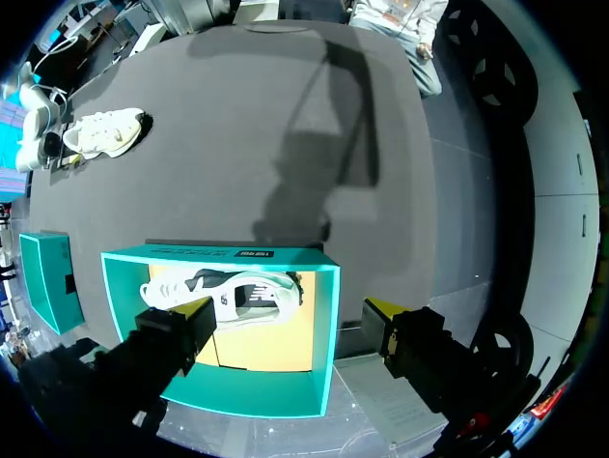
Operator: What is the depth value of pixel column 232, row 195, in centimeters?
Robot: 35.7 centimeters
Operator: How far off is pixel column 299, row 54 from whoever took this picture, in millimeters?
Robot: 353 millimeters
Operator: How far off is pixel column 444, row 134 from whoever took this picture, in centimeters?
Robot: 121.8 centimeters
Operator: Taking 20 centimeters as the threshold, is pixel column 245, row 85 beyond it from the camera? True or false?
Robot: True
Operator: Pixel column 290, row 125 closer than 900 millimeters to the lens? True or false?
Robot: True
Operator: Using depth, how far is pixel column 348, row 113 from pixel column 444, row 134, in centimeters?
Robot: 142.5 centimeters
